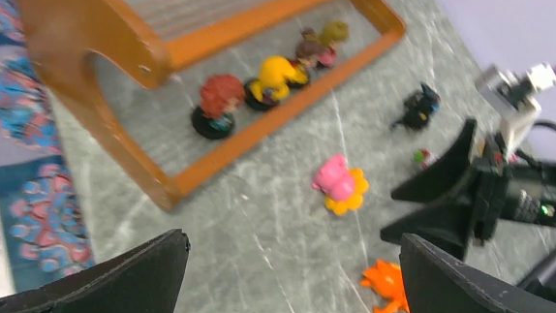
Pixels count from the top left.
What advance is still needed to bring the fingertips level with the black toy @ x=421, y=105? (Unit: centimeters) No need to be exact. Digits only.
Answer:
36
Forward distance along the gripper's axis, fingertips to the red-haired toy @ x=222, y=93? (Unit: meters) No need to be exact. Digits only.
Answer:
0.22
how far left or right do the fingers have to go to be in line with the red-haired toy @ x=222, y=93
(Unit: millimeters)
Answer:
77 to the left
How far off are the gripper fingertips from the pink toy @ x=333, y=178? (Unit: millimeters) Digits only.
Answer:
280
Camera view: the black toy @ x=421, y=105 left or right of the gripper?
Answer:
right
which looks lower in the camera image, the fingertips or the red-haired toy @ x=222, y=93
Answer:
the fingertips
